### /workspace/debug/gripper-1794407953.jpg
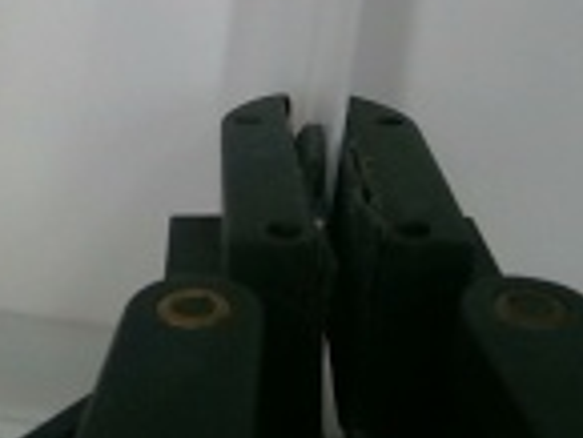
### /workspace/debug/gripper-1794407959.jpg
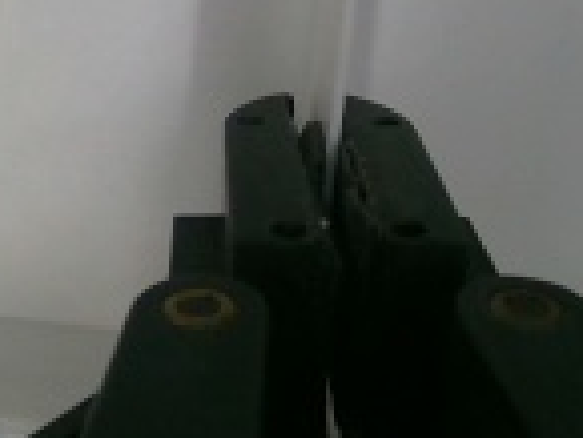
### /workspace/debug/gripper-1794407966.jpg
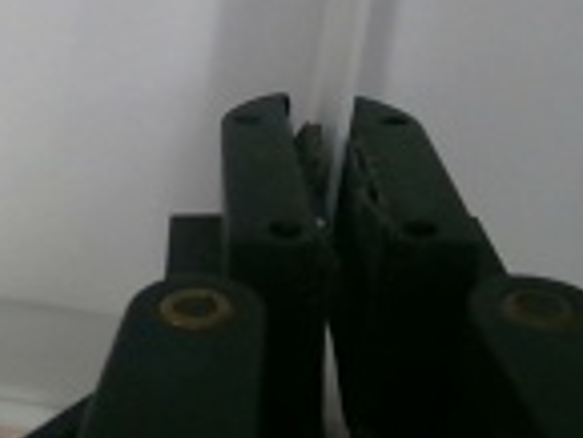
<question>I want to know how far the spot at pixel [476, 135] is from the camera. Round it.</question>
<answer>About 0.18 m.</answer>
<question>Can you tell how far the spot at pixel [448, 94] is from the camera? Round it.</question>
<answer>About 0.18 m.</answer>
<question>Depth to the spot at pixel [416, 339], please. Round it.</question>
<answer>About 0.08 m.</answer>
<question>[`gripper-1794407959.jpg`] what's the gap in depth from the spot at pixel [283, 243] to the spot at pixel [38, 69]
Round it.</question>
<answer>About 0.08 m.</answer>
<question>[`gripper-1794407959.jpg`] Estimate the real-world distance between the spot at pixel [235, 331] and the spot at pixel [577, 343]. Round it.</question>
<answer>About 0.03 m.</answer>
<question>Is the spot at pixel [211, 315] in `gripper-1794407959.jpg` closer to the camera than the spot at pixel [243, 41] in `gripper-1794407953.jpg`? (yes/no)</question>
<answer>Yes.</answer>
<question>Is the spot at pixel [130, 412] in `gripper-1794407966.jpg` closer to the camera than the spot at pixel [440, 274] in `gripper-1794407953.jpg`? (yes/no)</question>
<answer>Yes.</answer>
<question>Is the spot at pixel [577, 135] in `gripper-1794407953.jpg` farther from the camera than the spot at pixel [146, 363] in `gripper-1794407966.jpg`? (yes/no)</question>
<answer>Yes.</answer>
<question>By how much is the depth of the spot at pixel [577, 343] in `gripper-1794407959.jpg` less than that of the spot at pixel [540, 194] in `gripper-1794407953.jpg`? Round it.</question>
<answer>0.11 m.</answer>
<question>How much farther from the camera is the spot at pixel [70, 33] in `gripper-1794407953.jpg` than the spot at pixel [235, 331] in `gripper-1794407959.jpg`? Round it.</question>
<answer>0.10 m.</answer>
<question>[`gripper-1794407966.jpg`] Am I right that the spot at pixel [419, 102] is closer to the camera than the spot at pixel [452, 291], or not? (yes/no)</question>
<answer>No.</answer>
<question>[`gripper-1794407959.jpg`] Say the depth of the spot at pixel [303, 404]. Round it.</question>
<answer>About 0.08 m.</answer>
